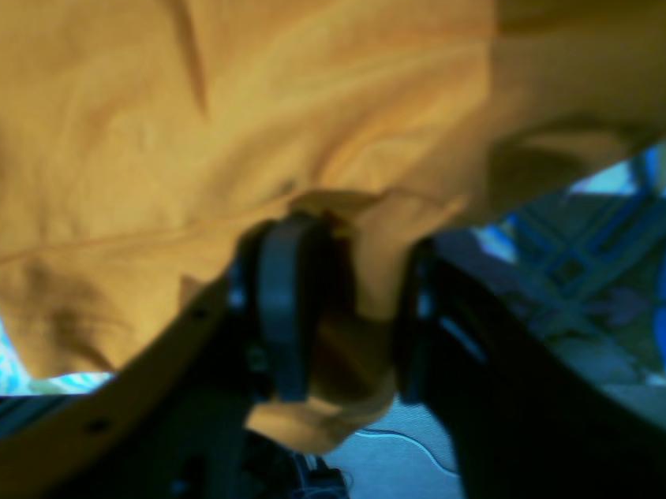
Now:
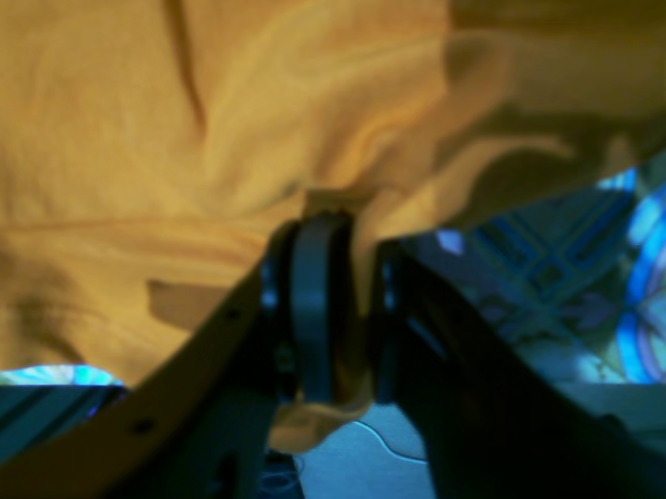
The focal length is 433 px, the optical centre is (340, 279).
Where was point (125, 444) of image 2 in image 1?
on the gripper
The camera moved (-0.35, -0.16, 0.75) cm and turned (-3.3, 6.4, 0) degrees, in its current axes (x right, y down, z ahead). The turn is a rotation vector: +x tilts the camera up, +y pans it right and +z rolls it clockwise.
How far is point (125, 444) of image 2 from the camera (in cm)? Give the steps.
In image 1: it moves with the camera, so can't triangulate
Estimated depth: about 5.5 cm
